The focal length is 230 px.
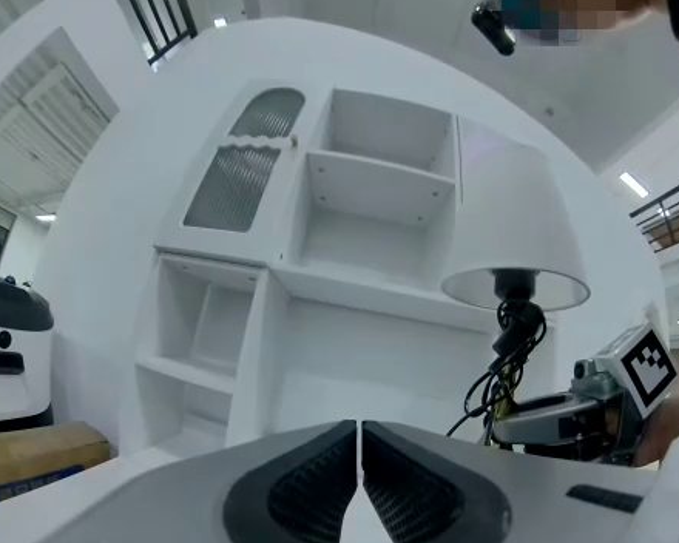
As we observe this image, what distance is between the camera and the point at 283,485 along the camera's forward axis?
0.173 feet

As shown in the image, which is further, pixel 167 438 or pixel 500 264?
pixel 167 438

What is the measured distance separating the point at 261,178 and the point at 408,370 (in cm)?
64.3

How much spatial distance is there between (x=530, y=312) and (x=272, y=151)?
609 mm

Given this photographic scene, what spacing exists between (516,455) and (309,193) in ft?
2.328

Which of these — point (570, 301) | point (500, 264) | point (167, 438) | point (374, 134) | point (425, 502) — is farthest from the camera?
point (374, 134)

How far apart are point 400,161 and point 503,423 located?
0.915m

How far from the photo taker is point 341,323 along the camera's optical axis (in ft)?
2.199

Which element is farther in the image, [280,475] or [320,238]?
[320,238]

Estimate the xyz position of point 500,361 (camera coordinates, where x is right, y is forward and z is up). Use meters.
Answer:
(0.158, 0.187, -0.085)

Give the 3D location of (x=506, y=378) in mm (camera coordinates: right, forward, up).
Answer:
(162, 178, -100)

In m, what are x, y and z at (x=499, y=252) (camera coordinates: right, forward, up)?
(0.140, 0.181, 0.021)

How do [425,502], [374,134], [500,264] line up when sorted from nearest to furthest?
[425,502], [500,264], [374,134]

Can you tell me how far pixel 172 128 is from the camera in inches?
37.27

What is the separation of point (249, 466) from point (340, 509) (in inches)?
2.01

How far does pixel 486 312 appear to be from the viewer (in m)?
0.454

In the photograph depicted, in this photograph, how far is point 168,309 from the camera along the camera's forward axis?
1.661ft

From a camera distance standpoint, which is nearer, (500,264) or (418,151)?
(500,264)

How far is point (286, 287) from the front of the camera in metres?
0.601

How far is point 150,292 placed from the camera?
17.64 inches

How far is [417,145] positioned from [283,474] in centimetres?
96.3

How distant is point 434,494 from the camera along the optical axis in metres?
0.048

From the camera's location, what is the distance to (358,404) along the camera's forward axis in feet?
1.938
